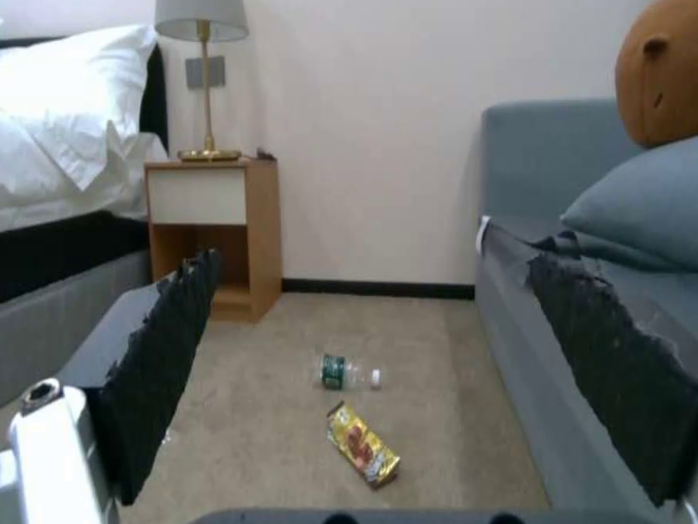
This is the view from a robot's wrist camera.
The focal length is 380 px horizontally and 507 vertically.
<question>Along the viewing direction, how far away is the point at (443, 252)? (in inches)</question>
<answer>60.8</answer>
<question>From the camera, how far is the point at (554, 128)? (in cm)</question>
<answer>129.3</answer>
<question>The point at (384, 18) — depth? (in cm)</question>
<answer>145.7</answer>
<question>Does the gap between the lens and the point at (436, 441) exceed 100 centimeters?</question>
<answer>no</answer>
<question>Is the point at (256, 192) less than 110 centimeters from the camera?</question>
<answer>no</answer>
